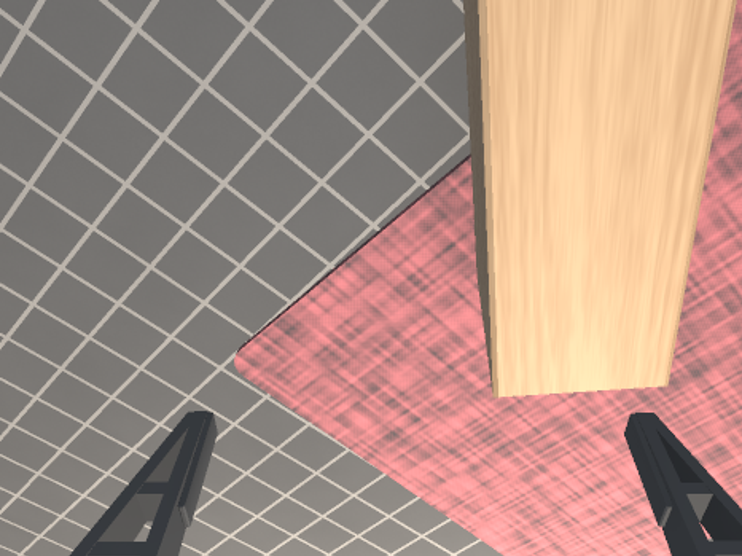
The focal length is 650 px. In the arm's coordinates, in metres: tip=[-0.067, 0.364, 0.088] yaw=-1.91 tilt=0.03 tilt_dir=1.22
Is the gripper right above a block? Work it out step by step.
Block: at (588, 182)
Spot straight below the gripper: (420, 183)
Offset right in the image ≈ 0.035 m
Offset up in the image ≈ 0.034 m
Image right, in the arm's axes = (cos(yaw), sin(yaw)) = (cos(-1.91), sin(-1.91)) = (-0.333, -0.943)
Image up, in the arm's axes = (-sin(yaw), cos(yaw)) = (0.943, -0.333)
Move = offset right × image right + offset up × image up = 0.035 × (-0.333, -0.943) + 0.034 × (0.943, -0.333) = (0.020, -0.044) m
New position = tip + move = (-0.067, 0.364) + (0.020, -0.044) = (-0.047, 0.320) m
Length of the move = √(0.020² + (-0.044)²) = 0.048 m
Lined up (within 0.02 m)? 0.048 ≥ 0.02, so no
